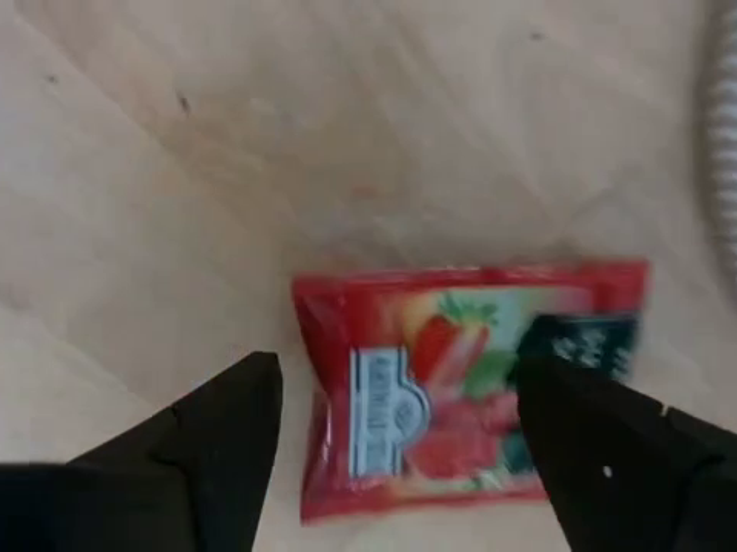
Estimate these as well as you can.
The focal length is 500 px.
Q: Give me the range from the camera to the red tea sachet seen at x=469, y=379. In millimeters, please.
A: 113 millimeters
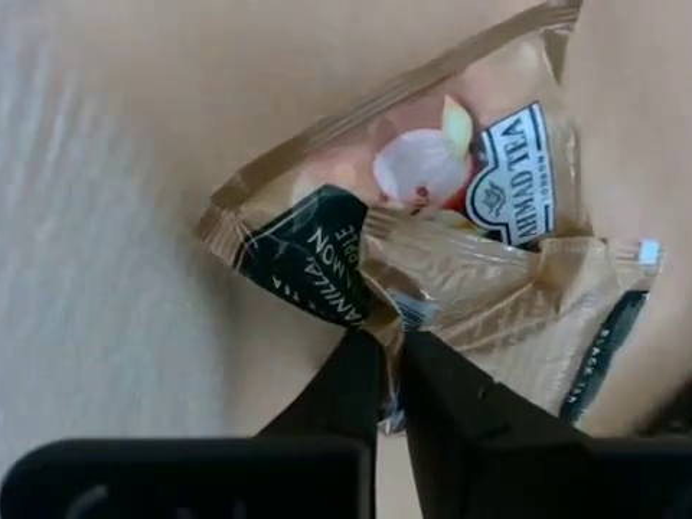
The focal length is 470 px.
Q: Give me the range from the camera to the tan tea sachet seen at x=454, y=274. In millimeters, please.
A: 95 millimeters
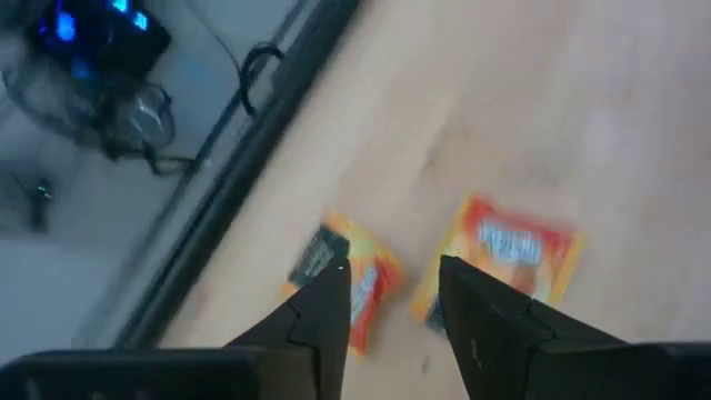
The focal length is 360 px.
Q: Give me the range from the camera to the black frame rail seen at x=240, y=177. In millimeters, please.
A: 262 millimeters
